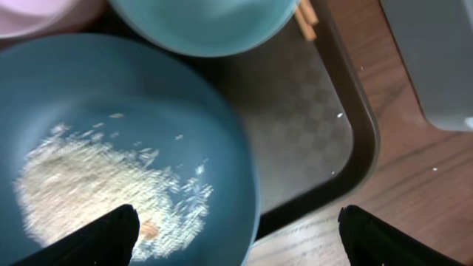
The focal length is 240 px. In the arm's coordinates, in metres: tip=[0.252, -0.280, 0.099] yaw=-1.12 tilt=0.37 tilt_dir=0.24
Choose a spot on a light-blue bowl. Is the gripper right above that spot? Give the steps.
Light-blue bowl: at (199, 28)
Where the gripper would land: (227, 167)
Offset right in the image ≈ -0.021 m
Offset up in the image ≈ 0.105 m
Image right, in the arm's axes = (cos(yaw), sin(yaw)) = (cos(-1.12), sin(-1.12)) = (0.436, -0.900)
Image up, in the arm's axes = (-sin(yaw), cos(yaw)) = (0.900, 0.436)
Move = offset right × image right + offset up × image up = -0.021 × (0.436, -0.900) + 0.105 × (0.900, 0.436) = (0.085, 0.065) m
Target = tip + move = (0.252, -0.280) + (0.085, 0.065) = (0.337, -0.215) m
Distance to move = √(0.085² + 0.065²) = 0.107 m
Lined up (within 0.02 m)? 0.107 ≥ 0.02, so no
